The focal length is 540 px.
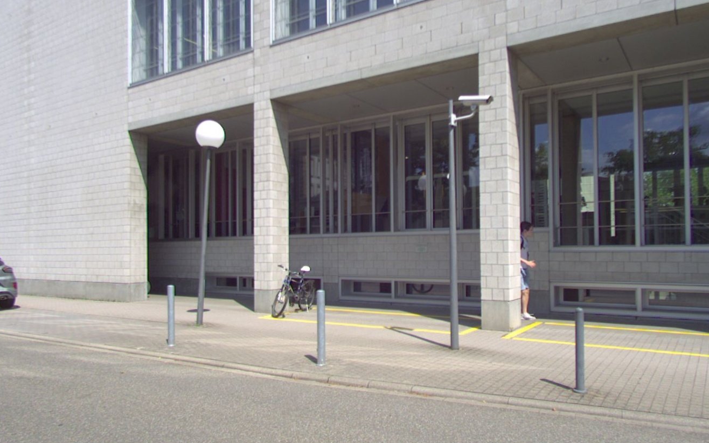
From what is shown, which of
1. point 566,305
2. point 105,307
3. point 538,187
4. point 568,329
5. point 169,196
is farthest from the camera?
point 169,196

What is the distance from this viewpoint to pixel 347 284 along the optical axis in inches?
562

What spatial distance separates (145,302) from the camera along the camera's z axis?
15.4 meters

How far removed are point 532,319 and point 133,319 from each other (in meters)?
8.65

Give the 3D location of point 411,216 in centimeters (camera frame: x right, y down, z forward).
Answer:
(143, -13, 1357)

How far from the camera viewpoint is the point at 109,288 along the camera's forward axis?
15.3m

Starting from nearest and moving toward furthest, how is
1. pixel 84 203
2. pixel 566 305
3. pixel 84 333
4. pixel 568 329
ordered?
pixel 568 329 → pixel 84 333 → pixel 566 305 → pixel 84 203

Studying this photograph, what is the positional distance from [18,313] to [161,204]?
18.9 ft

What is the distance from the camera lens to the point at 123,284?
48.8 feet

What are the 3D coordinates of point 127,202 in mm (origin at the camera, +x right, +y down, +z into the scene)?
(-6376, -516, 15031)

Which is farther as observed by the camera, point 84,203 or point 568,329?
point 84,203

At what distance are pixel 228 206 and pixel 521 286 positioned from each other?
413 inches

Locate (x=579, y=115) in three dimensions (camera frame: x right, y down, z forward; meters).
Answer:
(6.00, -2.74, 14.46)

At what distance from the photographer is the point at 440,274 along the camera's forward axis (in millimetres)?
12463

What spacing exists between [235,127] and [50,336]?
6.82 metres

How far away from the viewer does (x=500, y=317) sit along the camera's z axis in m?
9.00

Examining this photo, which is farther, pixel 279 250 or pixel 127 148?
pixel 127 148

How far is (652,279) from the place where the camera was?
10099 mm

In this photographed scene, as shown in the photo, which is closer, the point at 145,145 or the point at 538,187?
the point at 538,187

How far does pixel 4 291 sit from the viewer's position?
1368 centimetres

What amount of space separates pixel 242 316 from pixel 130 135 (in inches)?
258

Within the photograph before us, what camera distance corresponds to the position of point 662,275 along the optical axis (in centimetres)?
1000

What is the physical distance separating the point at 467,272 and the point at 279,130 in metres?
5.32
